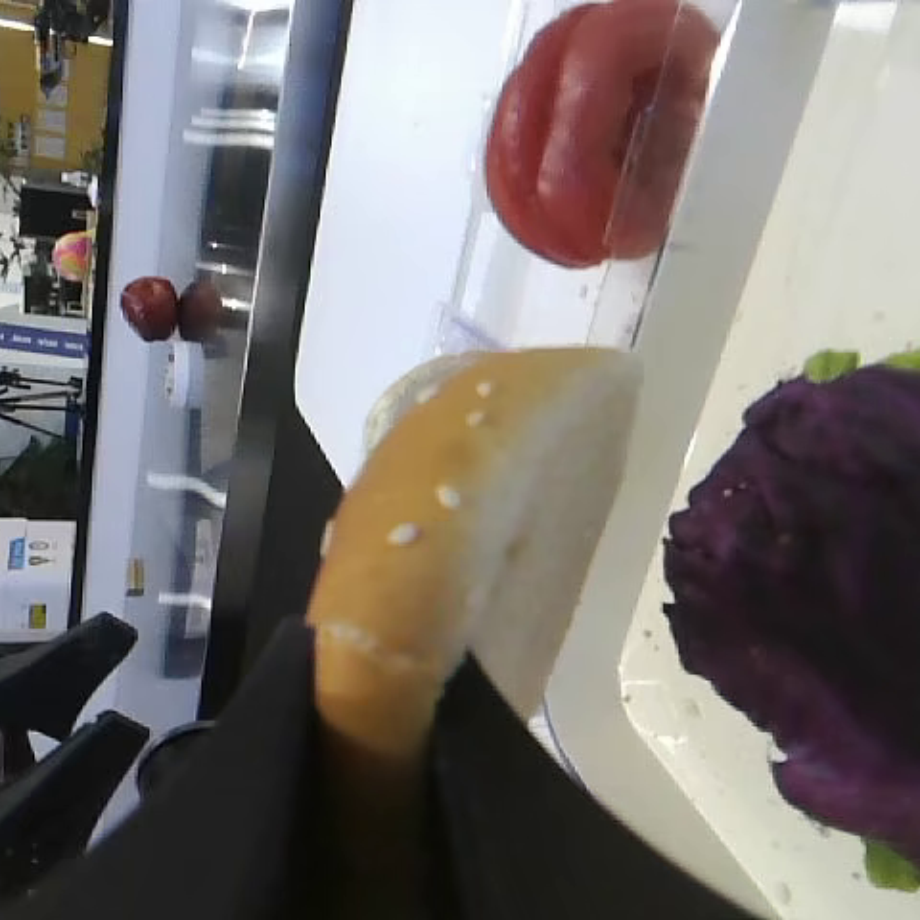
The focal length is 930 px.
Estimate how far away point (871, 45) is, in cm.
23.6
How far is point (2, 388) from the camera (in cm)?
463.6
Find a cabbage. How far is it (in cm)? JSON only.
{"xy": [825, 547], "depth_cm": 16.7}
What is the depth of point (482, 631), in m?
0.10
